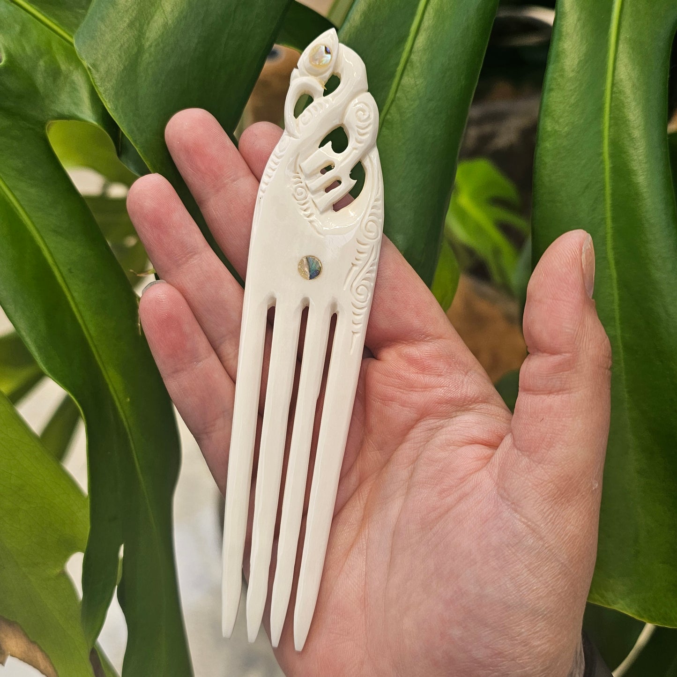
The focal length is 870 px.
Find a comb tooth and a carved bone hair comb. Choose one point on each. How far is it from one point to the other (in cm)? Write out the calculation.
Comb tooth: at (297, 465), depth ~ 21.9 cm
Carved bone hair comb: at (293, 285), depth ~ 22.1 cm
Difference in the image plane ~ 4.6 cm
Depth difference = 22.1 - 21.9 = 0.2 cm
Straight-line distance = sqrt(difference in the image plane**2 + depth difference**2) = sqrt(4.6**2 + 0.2**2) = 4.6 cm
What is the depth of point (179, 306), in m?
0.220
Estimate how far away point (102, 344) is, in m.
0.222
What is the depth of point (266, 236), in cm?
22.1
